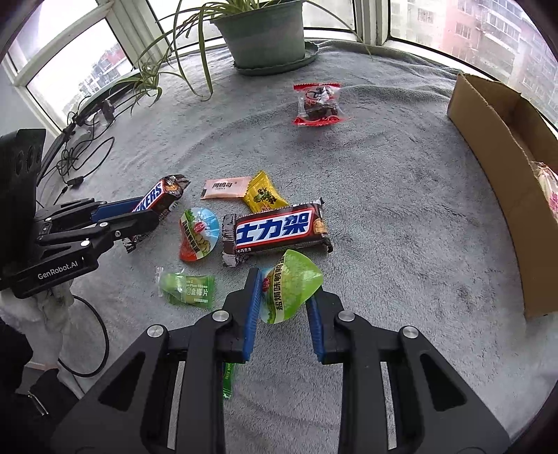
Q: Guess how far the surface at (x=274, y=95) is from the lens.
A: 24.0 cm
Q: Guess how far the surface at (x=341, y=246) is from the lens.
A: 14.2 cm
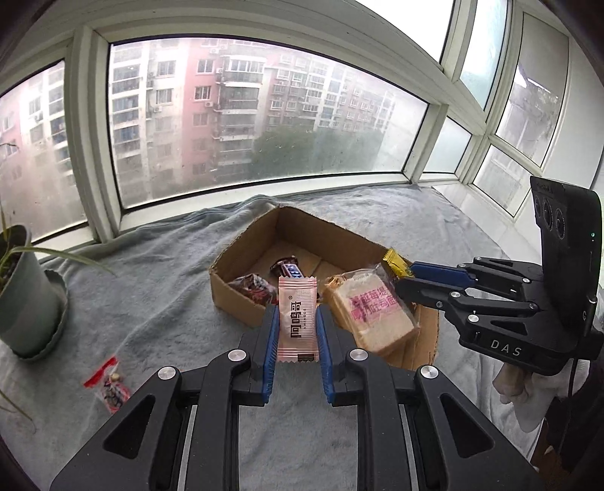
Q: Guess how far the surface at (x=131, y=204) is from the lens.
A: 31.6 cm
Q: Guess how far the surface at (x=225, y=121) is from the lens.
A: 32.7 cm
